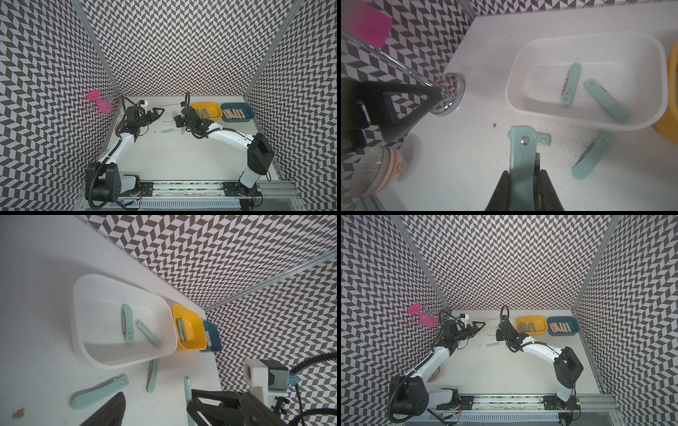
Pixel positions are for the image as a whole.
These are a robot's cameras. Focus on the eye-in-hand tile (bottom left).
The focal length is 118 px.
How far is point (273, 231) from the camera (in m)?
0.446
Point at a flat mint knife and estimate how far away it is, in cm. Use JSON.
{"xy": [99, 394], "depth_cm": 22.9}
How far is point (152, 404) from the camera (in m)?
0.323
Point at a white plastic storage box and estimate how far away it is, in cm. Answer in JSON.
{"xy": [75, 316], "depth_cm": 18.9}
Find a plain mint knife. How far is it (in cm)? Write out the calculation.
Position in the image: (149, 333)
Endpoints: (136, 321), (159, 346)
Apparent span = √((159 - 136)² + (346 - 321)²) = 34 px
Actual span ≈ 10.9 cm
Distance from the camera = focal length · actual span / apparent span = 118 · 10.9 / 34 = 37.8 cm
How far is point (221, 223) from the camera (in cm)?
39.5
